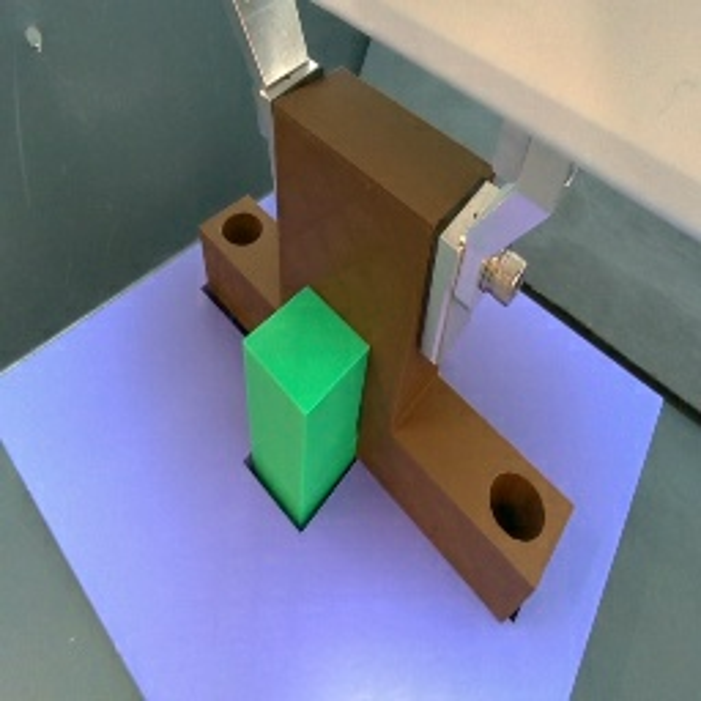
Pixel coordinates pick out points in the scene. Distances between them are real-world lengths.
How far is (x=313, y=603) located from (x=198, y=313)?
121 mm

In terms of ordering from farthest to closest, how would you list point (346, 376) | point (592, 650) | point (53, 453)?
1. point (592, 650)
2. point (53, 453)
3. point (346, 376)

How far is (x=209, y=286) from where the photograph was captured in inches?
8.88

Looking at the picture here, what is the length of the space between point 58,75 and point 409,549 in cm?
25.8

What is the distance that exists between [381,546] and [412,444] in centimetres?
3.5

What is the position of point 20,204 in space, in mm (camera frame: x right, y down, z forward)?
(-178, -61, 234)

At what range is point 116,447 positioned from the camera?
0.565ft

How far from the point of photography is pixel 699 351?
0.921 ft

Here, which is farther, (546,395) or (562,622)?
(546,395)

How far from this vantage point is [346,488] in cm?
17.5

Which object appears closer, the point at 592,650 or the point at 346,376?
the point at 346,376

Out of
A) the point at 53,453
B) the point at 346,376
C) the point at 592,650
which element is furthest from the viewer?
the point at 592,650

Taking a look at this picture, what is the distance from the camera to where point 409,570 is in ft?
0.52

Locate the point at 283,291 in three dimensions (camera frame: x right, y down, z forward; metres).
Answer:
(-0.023, -0.017, 0.166)

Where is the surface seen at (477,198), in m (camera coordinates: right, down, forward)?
(0.035, -0.029, 0.110)

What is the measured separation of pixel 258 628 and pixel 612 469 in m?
0.16

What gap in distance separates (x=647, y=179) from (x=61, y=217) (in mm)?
287

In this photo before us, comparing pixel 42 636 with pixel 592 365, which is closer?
pixel 42 636

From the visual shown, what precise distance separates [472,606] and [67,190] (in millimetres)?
270

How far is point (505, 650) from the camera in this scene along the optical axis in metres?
0.15

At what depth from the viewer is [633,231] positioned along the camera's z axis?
0.977ft

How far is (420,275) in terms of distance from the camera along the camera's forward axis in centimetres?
11.1

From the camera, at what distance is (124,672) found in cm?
18.0
